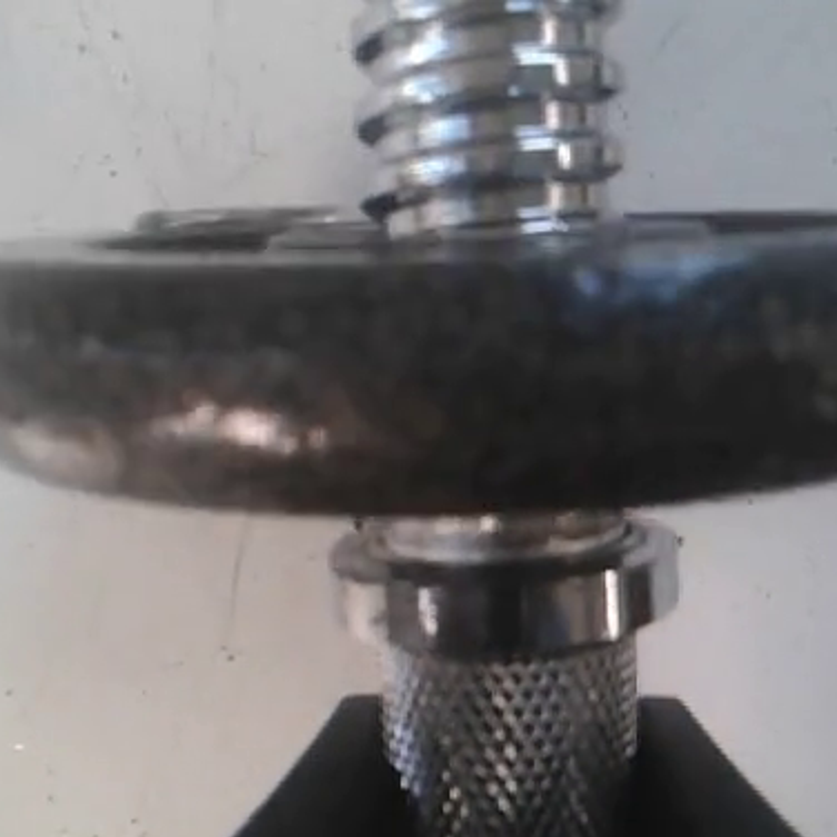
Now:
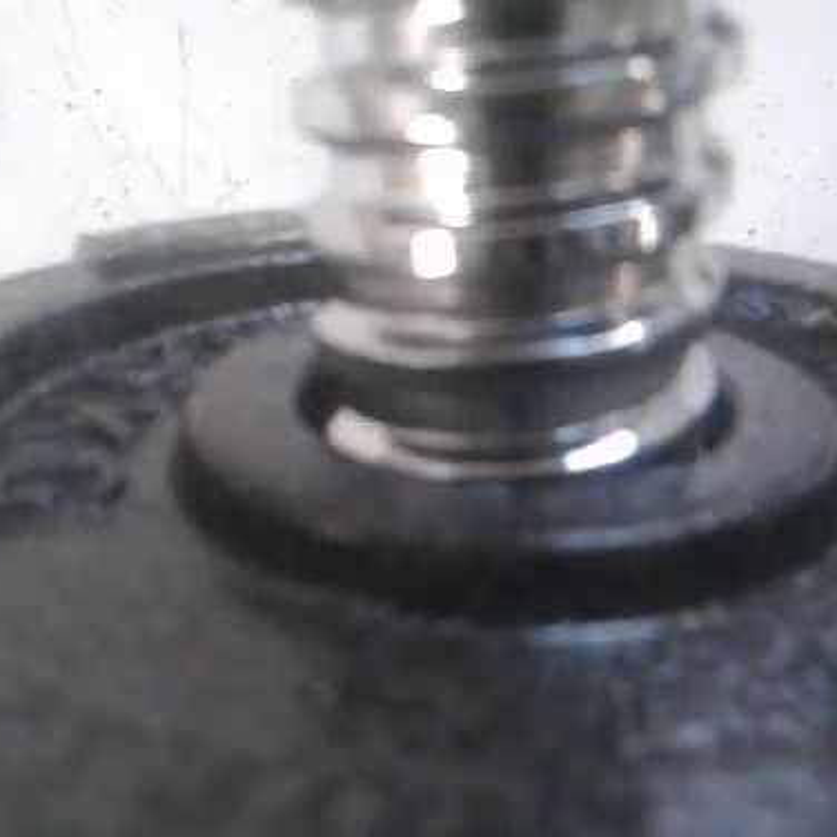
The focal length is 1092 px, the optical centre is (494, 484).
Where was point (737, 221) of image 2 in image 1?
hidden
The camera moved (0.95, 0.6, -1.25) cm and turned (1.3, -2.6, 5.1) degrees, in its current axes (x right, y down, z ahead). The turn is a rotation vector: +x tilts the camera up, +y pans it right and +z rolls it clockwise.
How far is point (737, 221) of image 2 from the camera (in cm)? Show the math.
Match in image 1: hidden, so can't triangulate
Depth by eye ≈ 16.6 cm
